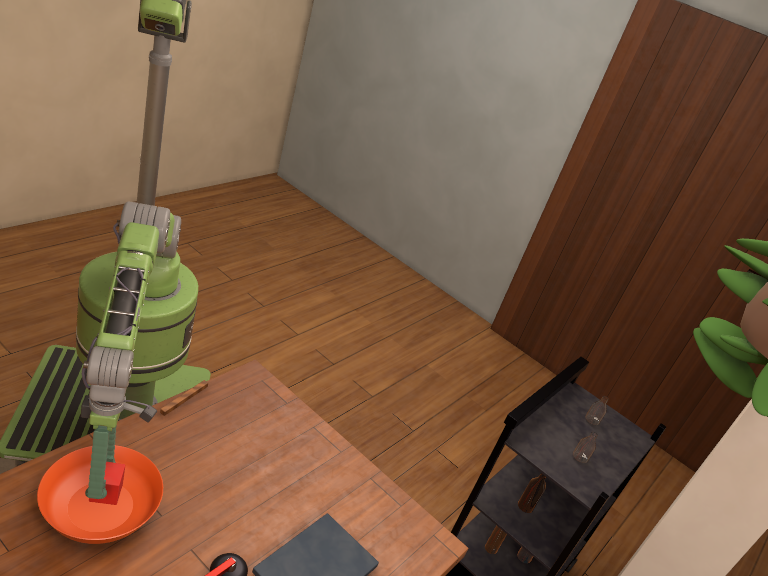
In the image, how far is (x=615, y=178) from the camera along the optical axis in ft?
11.867

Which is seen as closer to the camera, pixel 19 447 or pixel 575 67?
pixel 19 447

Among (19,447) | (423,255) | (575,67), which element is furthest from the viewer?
(423,255)

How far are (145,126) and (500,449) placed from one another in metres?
1.513

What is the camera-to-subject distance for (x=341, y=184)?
4914mm

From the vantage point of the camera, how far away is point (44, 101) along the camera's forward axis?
11.975 feet

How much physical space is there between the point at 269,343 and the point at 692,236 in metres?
2.186

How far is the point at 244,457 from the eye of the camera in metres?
1.976

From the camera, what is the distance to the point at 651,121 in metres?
3.427

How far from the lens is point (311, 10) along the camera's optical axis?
4.699 m

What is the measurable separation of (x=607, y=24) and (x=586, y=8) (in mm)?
139

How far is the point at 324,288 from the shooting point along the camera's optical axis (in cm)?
424.5

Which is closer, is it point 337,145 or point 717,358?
point 717,358

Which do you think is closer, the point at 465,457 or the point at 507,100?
the point at 465,457

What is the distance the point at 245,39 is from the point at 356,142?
3.105 ft

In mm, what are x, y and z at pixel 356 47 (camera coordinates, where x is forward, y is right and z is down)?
(4507, -175, -1533)

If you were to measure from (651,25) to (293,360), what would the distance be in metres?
2.371

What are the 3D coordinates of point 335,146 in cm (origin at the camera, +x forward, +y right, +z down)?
(485.3, -33.3, -97.2)

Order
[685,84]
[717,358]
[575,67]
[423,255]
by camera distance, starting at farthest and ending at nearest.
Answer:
[423,255]
[575,67]
[685,84]
[717,358]

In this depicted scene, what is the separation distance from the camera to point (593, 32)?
3537 mm

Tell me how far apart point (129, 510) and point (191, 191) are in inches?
130.67

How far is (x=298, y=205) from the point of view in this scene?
500.7 cm

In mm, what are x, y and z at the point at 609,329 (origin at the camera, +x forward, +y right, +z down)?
(3868, 1234, 227)
